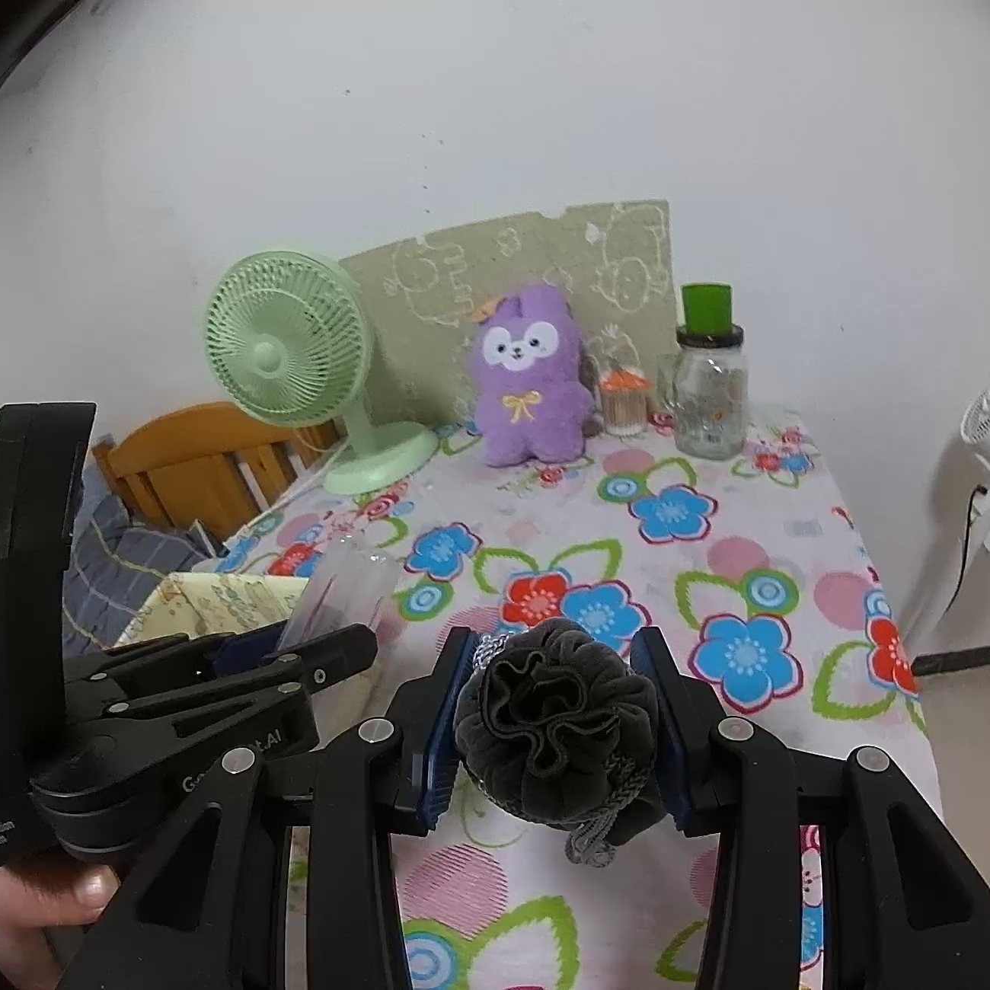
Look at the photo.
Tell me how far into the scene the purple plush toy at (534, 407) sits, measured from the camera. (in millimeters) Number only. 508
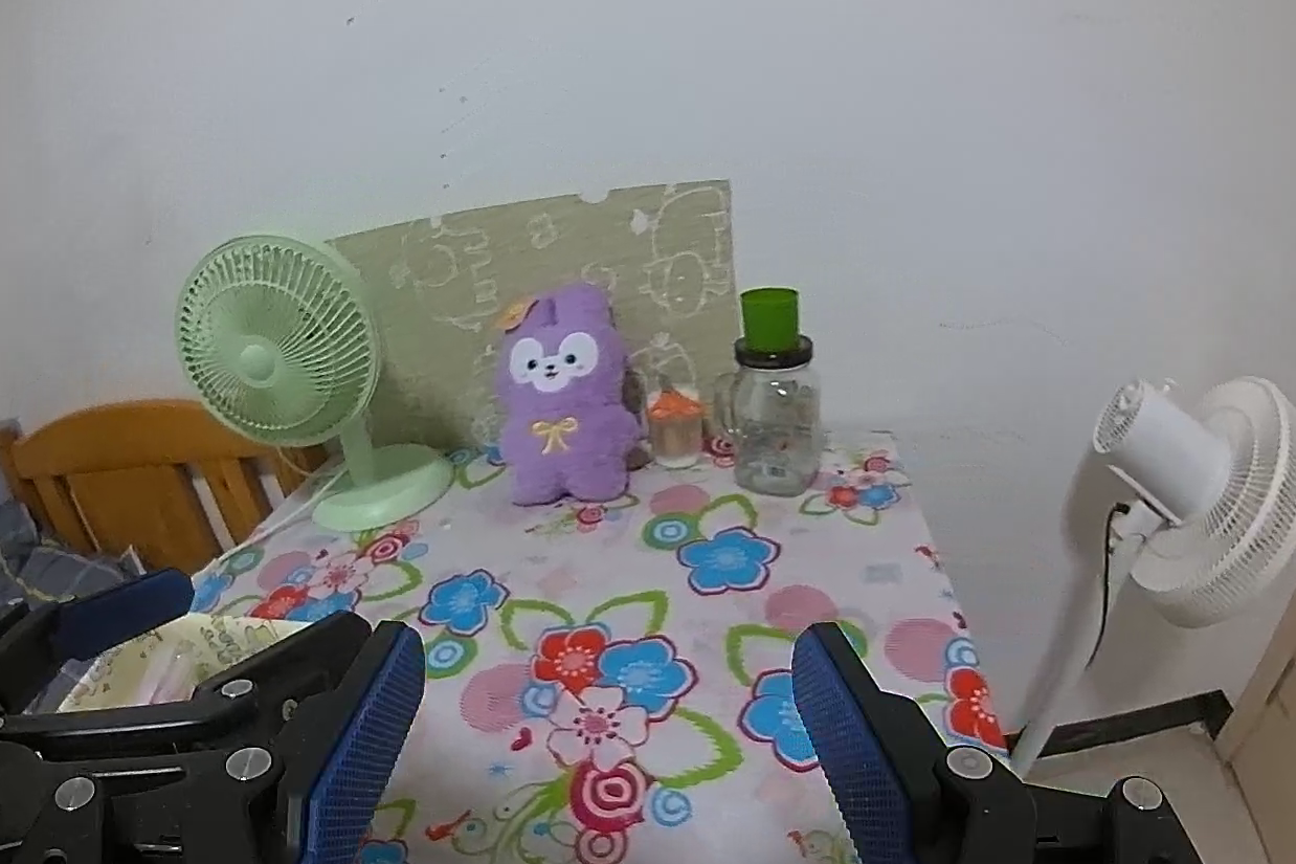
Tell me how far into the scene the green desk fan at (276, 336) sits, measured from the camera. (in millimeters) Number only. 506
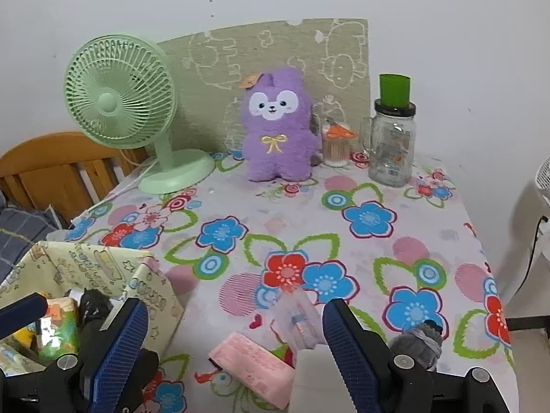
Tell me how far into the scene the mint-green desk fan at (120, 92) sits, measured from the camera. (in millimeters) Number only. 396
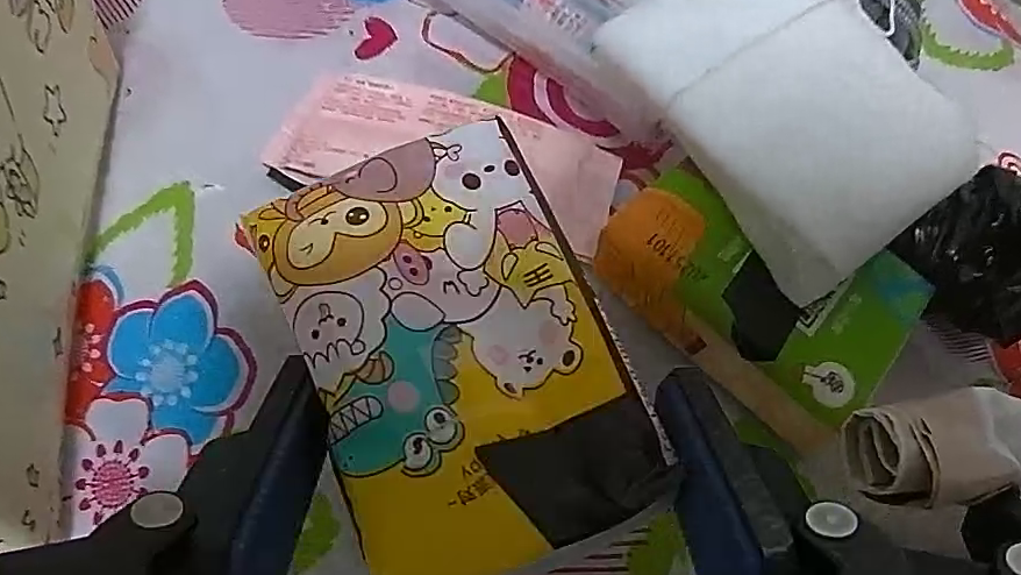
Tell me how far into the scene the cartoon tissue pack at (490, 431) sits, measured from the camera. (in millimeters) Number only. 97
